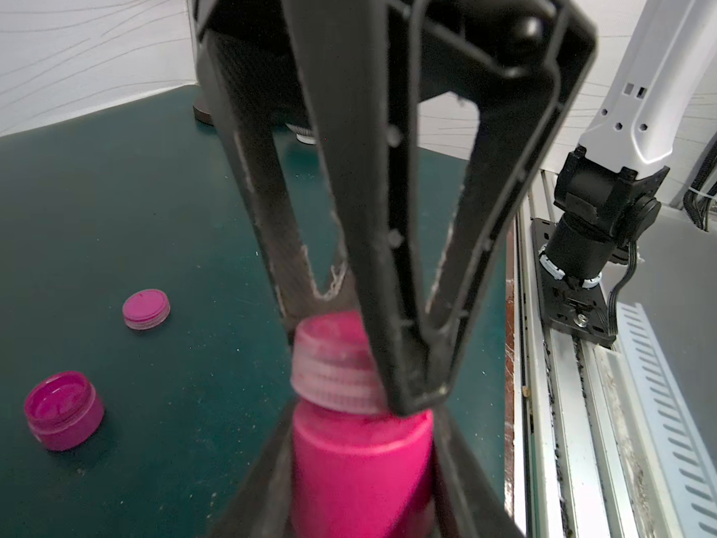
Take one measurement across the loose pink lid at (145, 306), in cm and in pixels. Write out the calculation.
True span ≈ 3.4 cm
Edge pixels: (141, 291), (151, 328)
Span in the image = √((151 - 141)² + (328 - 291)²) = 38 px
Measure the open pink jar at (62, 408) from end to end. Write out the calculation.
True span ≈ 4.4 cm
Edge pixels: (45, 379), (83, 443)
Span in the image = √((83 - 45)² + (443 - 379)²) = 74 px
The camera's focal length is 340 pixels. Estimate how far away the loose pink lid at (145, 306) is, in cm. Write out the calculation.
Depth = focal length × true span / span in the image = 340 × 3.4 / 38 = 30.4 cm
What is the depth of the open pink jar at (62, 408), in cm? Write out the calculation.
Depth = focal length × true span / span in the image = 340 × 4.4 / 74 = 20.2 cm
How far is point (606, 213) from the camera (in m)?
0.336
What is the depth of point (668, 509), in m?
0.234
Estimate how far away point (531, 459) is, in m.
0.253
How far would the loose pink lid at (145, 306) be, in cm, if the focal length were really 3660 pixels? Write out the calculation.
Depth = focal length × true span / span in the image = 3660 × 3.4 / 38 = 327.5 cm
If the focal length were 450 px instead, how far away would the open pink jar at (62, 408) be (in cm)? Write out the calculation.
Depth = focal length × true span / span in the image = 450 × 4.4 / 74 = 26.8 cm
